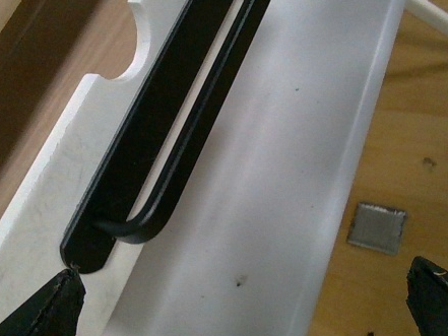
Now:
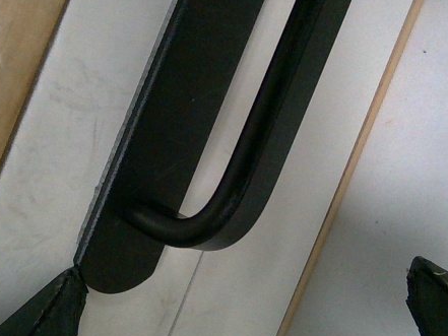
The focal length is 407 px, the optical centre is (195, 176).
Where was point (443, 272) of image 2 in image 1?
on the gripper
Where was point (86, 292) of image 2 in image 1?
on the gripper
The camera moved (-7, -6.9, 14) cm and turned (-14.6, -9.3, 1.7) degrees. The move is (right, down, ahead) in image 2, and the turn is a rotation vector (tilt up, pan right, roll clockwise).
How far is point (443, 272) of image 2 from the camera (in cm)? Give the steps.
Match in image 1: it moves with the camera, so can't triangulate
Depth by eye ≈ 9.1 cm
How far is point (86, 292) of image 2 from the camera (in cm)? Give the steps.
Match in image 1: it moves with the camera, so can't triangulate
Depth by eye ≈ 10.4 cm
